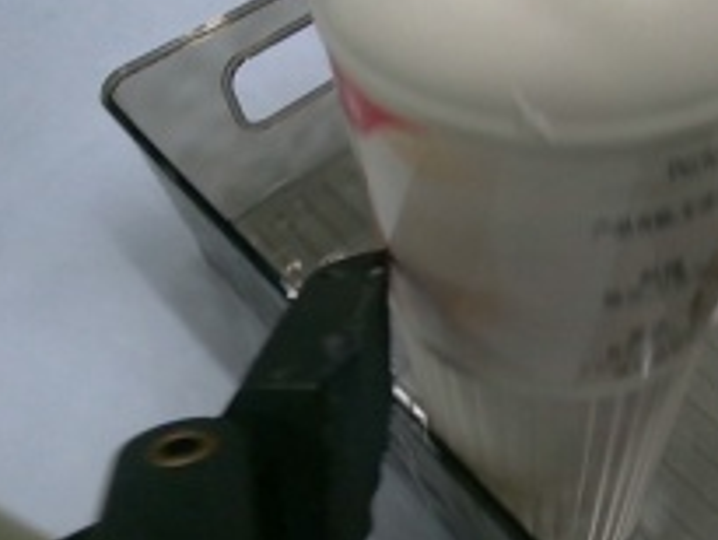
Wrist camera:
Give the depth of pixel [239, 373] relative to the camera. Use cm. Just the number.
25.5
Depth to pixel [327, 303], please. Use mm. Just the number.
90
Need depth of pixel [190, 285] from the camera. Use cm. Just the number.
28.0
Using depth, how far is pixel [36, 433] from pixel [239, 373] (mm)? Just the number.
64
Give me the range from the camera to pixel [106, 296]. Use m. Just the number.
0.284
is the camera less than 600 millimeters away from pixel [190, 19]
yes
